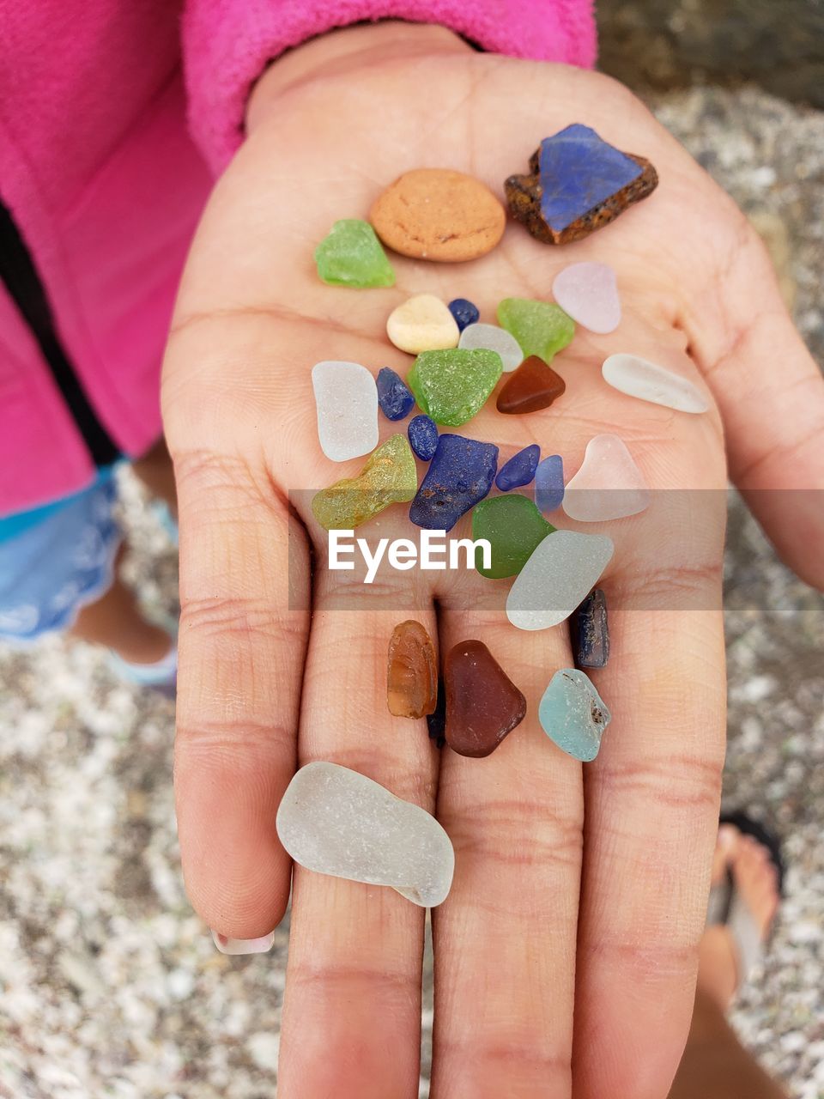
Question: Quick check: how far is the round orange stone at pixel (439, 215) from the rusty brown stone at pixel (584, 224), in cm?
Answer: I'd say 2.1 cm.

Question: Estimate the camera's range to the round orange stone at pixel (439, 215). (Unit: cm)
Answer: Depth: 19.3 cm.

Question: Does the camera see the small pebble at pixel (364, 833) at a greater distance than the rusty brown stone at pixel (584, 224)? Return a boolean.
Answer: false

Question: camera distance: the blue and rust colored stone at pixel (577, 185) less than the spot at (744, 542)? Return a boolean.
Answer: true

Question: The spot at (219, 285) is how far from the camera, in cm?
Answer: 18.8 cm from the camera.

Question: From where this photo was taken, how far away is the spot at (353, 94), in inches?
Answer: I'd say 8.0 in.

